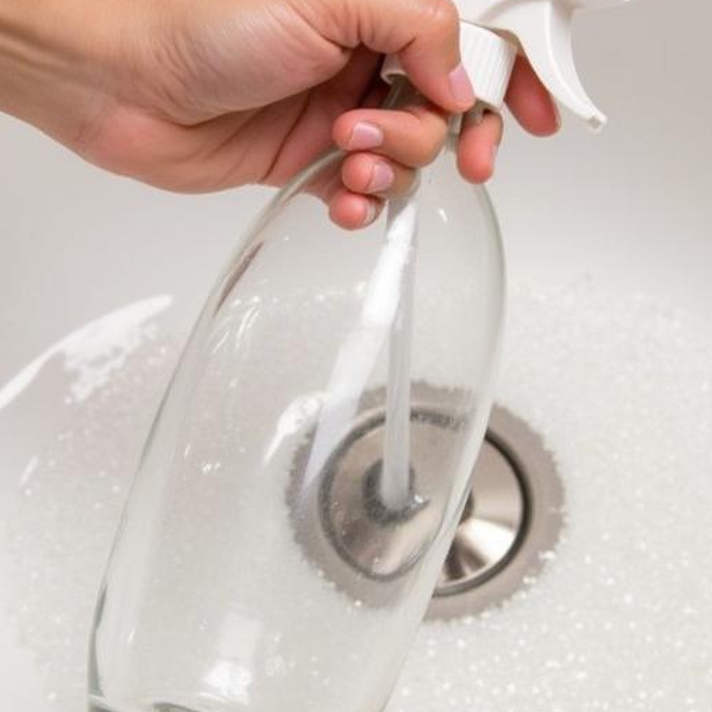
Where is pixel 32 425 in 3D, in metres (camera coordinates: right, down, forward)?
(-0.12, 0.03, 0.61)

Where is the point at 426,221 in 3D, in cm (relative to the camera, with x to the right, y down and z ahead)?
(2, -4, 50)

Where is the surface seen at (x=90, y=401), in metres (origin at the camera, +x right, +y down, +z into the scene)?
(-0.10, 0.02, 0.62)

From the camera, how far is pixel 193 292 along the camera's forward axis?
64cm

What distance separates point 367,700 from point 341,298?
122 mm

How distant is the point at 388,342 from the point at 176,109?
10 centimetres

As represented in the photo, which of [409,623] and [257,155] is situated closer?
[409,623]

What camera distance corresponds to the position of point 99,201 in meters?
0.62

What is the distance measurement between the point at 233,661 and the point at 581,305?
249mm

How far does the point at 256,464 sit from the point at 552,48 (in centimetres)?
15

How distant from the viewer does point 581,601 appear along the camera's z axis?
22.3 inches

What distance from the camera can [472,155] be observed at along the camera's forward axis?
480 millimetres

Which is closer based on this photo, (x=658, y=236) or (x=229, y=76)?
(x=229, y=76)

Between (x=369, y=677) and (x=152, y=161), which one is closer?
(x=369, y=677)

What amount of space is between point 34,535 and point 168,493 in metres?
0.12

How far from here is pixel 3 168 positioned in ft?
1.95

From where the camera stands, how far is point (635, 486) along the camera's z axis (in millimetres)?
592

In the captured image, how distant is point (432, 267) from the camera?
0.50 metres

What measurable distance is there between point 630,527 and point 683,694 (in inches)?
2.8

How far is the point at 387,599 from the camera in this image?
1.51ft

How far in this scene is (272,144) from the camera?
56 cm
